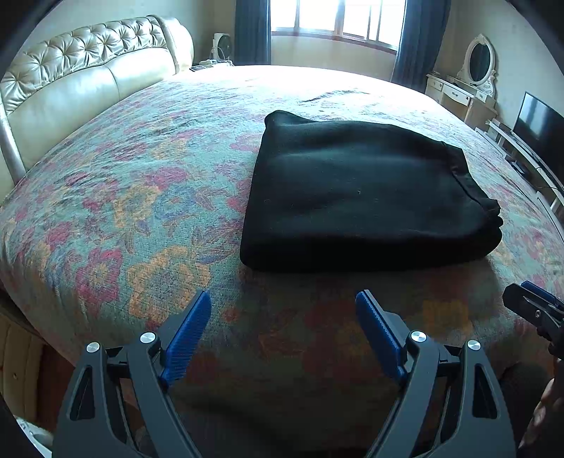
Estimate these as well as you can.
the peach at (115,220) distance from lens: no peach in this image
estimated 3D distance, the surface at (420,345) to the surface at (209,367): 133 mm
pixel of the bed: (105,211)
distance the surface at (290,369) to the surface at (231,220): 145 mm
